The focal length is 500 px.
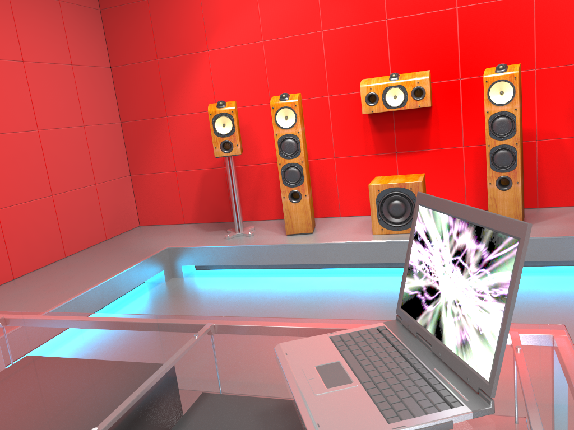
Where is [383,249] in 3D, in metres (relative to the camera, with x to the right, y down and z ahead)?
(0.64, 0.23, 3.32)

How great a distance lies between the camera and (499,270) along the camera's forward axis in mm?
739

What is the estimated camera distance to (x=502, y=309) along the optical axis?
2.38ft

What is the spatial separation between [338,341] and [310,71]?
10.9 ft

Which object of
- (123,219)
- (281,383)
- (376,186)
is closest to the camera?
(281,383)

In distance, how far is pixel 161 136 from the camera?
4545 mm

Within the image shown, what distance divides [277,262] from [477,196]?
162 cm

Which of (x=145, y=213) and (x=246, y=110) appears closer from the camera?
(x=246, y=110)

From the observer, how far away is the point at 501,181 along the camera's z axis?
3.45 m

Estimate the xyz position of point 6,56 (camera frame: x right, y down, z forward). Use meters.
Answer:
(-1.97, -1.11, 3.49)

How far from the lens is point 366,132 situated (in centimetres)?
396

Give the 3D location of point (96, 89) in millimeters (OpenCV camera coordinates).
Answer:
(-1670, -1096, 4348)

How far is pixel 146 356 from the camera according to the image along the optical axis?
106 centimetres

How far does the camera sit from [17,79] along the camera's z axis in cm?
357

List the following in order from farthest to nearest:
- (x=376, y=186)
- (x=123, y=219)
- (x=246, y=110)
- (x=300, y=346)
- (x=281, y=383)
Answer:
1. (x=123, y=219)
2. (x=246, y=110)
3. (x=376, y=186)
4. (x=300, y=346)
5. (x=281, y=383)

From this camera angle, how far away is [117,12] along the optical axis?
14.4 feet

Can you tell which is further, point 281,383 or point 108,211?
point 108,211

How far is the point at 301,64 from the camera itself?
13.1ft

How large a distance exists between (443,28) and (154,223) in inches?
120

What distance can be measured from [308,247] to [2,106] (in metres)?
2.34

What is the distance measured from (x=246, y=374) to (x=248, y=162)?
349 centimetres

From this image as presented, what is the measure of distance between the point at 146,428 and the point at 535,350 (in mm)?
694

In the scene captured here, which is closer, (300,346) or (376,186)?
(300,346)
